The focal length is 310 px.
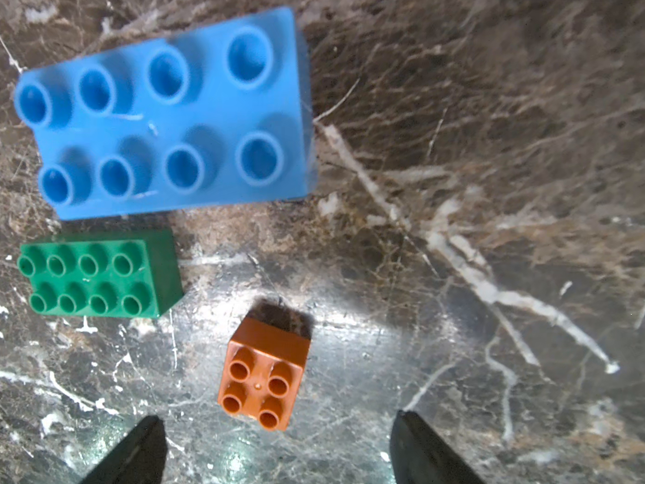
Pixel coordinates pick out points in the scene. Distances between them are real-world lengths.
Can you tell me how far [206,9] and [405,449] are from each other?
14.9 cm

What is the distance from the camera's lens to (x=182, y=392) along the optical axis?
15.2 centimetres

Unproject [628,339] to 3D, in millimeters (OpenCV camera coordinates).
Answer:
(107, 32, 125)

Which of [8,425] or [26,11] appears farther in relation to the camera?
[8,425]

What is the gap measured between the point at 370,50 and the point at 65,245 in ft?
0.454

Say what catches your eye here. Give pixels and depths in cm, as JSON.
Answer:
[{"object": "orange brick", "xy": [264, 378], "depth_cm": 12.2}]

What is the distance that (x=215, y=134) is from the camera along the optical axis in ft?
0.202

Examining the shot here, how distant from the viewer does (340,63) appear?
111mm

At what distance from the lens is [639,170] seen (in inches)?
4.40

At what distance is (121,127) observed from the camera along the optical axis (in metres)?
0.063

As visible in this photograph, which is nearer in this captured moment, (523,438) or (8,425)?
(523,438)

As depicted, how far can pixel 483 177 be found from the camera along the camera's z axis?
0.116 meters

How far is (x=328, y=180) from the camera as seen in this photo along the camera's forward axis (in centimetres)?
12.0

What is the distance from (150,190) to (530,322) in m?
0.136

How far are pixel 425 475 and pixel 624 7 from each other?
0.131 meters

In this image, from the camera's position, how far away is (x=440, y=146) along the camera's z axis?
0.114m

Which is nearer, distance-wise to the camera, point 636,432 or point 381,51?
point 381,51

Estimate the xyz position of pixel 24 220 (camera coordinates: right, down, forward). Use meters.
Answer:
(-0.151, -0.011, 0.137)
